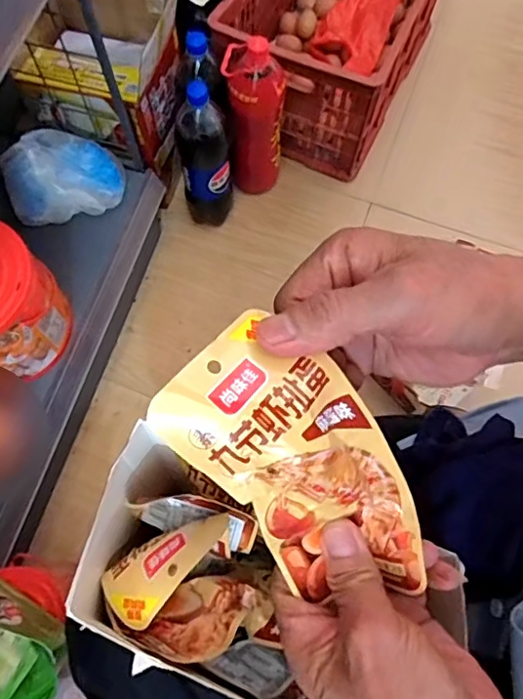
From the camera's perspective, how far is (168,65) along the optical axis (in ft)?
2.670

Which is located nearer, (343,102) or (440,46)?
(343,102)

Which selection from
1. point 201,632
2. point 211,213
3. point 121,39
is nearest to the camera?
point 201,632

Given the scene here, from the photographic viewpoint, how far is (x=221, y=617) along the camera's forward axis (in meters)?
0.280

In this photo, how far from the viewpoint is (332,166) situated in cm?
106.6

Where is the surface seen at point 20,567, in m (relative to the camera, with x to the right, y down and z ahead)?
(-0.285, 0.257, 0.649)

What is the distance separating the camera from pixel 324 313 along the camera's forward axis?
21.7 cm

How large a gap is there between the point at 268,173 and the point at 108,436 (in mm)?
551

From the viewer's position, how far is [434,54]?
1.133 m

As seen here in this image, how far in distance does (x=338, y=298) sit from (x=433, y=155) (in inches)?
39.00

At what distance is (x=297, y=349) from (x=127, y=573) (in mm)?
141

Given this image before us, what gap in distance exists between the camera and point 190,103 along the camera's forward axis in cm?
77.6

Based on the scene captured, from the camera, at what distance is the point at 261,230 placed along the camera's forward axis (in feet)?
3.375

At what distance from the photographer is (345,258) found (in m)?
0.236

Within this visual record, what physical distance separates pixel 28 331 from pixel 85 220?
0.785ft

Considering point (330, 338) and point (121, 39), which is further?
point (121, 39)

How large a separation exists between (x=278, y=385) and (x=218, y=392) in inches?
0.96

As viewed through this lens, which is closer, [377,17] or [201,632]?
[201,632]

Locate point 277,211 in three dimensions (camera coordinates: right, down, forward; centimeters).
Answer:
(3.0, -26.5, 104.6)

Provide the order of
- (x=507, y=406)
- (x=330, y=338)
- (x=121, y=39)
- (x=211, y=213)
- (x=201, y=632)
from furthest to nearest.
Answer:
(x=211, y=213) > (x=121, y=39) > (x=507, y=406) > (x=201, y=632) > (x=330, y=338)

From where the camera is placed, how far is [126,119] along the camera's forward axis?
78.6 centimetres

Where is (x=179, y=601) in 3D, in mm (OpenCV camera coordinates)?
(-43, 132, 291)

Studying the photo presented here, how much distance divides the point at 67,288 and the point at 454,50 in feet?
3.102
